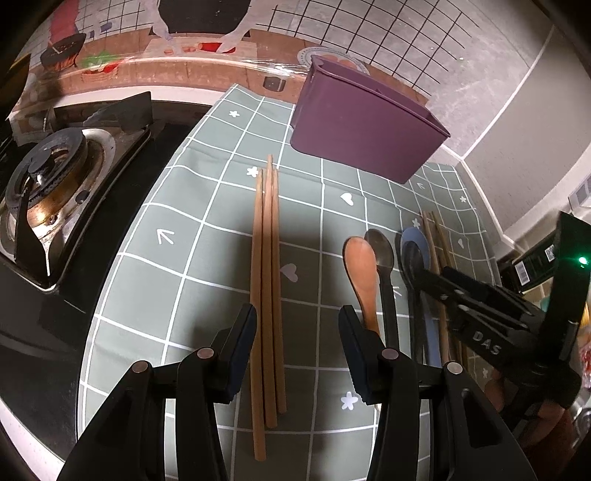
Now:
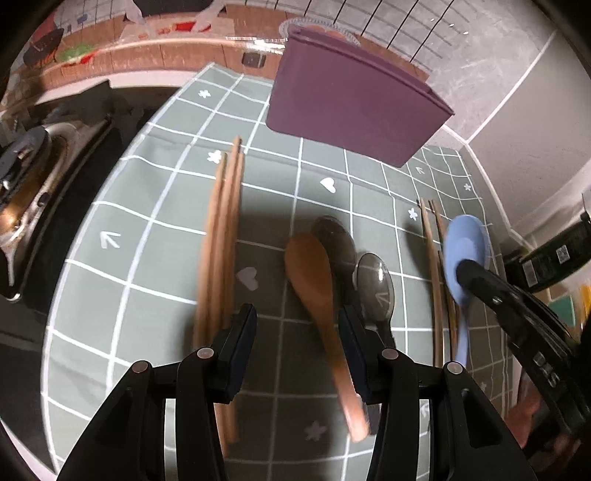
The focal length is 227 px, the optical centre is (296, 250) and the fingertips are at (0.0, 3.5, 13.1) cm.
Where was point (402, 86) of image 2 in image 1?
[408, 115]
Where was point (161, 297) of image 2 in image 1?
[217, 287]
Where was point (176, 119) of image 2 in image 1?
[212, 135]
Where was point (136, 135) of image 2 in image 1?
[179, 147]
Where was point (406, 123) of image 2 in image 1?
[410, 146]
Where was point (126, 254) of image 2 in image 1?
[180, 249]
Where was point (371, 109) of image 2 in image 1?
[381, 135]
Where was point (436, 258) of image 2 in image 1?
[437, 261]
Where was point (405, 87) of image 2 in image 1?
[410, 116]
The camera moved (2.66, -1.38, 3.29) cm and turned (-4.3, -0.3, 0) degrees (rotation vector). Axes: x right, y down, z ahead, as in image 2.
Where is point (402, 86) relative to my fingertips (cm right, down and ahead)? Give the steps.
Same point in image 1: (408, 115)
Lens distortion: too large to triangulate
Depth ≈ 15.1 cm
Right of the camera ≈ 9.7 cm
Down from the camera ≈ -15.0 cm
From the fingertips = (right, down, depth) − fingertips = (9.7, -15.0, 15.1) − (0.0, 3.5, 13.1) = (9.7, -18.5, 2.0) cm
Is that point where the fingertips would close? no
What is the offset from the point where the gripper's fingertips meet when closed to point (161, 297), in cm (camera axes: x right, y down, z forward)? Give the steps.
Same point in image 1: (217, 287)
Lens distortion: too large to triangulate
Depth ≈ 11.6 cm
Right of the camera ≈ -8.0 cm
Down from the camera ≈ 2.8 cm
From the fingertips = (right, down, depth) − fingertips = (-8.0, 2.8, 11.6) − (0.0, 3.5, 13.1) = (-8.0, -0.7, -1.5) cm
Is that point where the fingertips would close? no
